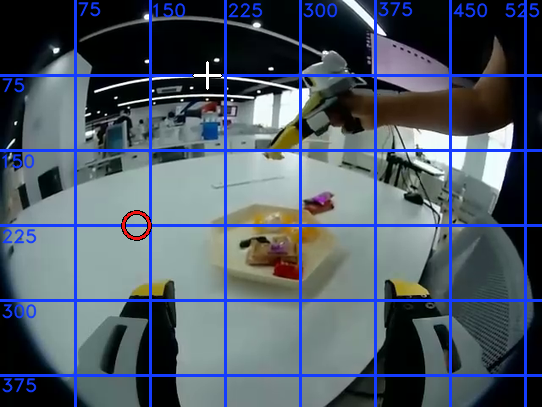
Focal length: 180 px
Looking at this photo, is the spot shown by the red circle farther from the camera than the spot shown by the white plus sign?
no

